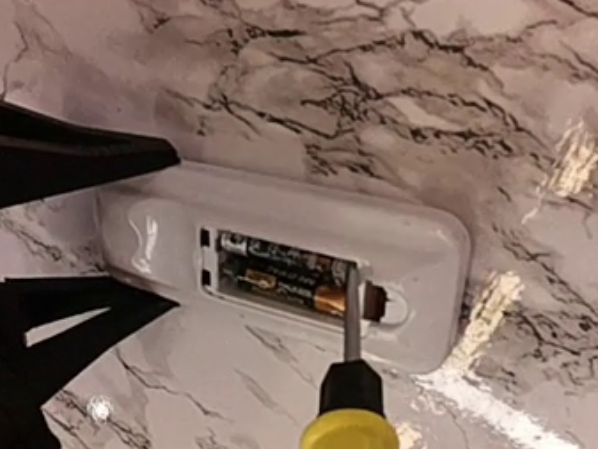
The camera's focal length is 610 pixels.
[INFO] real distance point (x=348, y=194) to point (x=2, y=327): 12.7 centimetres
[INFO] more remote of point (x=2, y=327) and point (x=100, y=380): point (x=100, y=380)
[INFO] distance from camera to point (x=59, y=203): 25.6 centimetres
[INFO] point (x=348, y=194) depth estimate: 17.5 centimetres
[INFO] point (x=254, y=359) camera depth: 21.8 centimetres
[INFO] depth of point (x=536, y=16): 14.9 centimetres
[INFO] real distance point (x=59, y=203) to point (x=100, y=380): 8.3 centimetres
